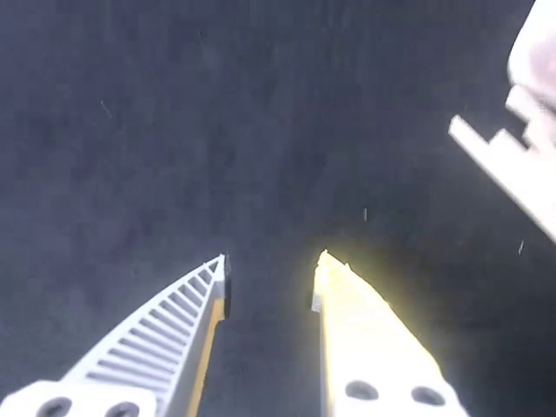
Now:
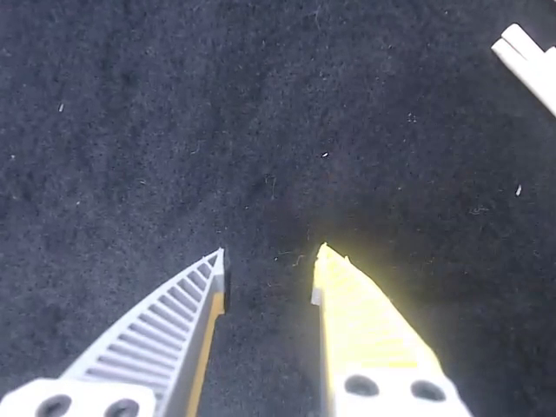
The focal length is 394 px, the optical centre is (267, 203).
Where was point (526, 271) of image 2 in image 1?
[526, 311]
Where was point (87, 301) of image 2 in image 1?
hidden
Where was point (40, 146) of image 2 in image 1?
[164, 193]
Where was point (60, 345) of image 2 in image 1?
hidden
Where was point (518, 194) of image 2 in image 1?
[518, 249]
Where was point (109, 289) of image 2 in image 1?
hidden
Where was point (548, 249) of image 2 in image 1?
[543, 294]
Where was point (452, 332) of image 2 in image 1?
[466, 356]
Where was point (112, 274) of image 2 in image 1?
hidden
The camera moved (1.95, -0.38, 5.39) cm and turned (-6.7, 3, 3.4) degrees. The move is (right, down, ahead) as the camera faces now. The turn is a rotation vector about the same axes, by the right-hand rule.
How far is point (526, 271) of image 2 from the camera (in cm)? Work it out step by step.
Same point in image 1: (526, 311)
Lens distortion: small
Corrected for the turn = (526, 311) rotated by (6.7, -3, -3.4) degrees = (496, 246)
Parallax in x = 496 - 526 = -30 px
Pixels from centre = 496 - 267 = 229 px
Depth = (focal length * move right - pixels from centre * move ahead) / parallax = (394 * 1.95 - 229 * 5.39) / (-30) = (768.3 - 1234.31) / (-30) = -466.01 / (-30) = 15.5 cm
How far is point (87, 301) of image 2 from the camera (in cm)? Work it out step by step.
Same point in image 1: hidden, so can't triangulate
Estimated depth: about 15.7 cm
